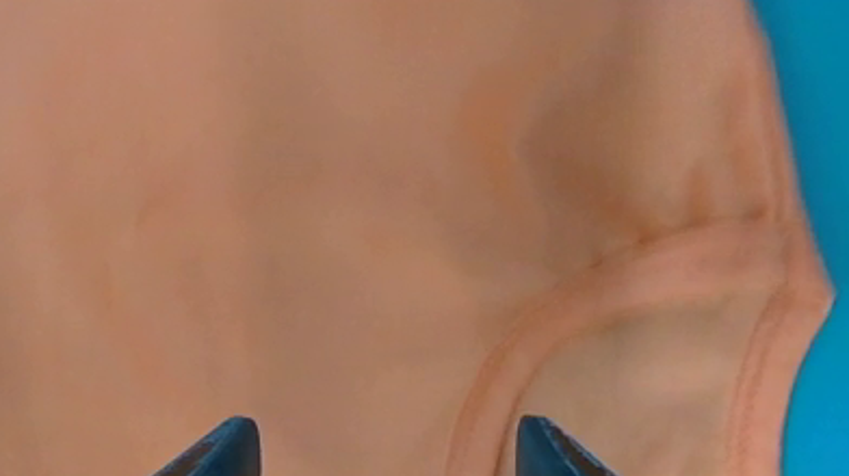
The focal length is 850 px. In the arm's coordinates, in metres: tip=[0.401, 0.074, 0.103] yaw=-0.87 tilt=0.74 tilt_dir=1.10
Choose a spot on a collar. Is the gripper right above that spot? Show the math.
Collar: pixel (624, 358)
Where the gripper would land: (492, 339)
Error right in the image ≈ 0.034 m
Error up in the image ≈ -0.002 m
Image right, in the arm's axes = (cos(yaw), sin(yaw)) = (cos(-0.87), sin(-0.87)) = (0.645, -0.764)
Image up, in the arm's axes = (-sin(yaw), cos(yaw)) = (0.764, 0.645)
Move = error right * image right + error up * image up = 0.034 * (0.645, -0.764) + (-0.002) * (0.764, 0.645) = (0.020, -0.027) m
New position = tip + move = (0.401, 0.074) + (0.020, -0.027) = (0.421, 0.047) m
Distance to move = sqrt(0.020^2 + (-0.027)^2) = 0.034 m
Lined up (within 0.02 m)? 0.034 >= 0.02, so no
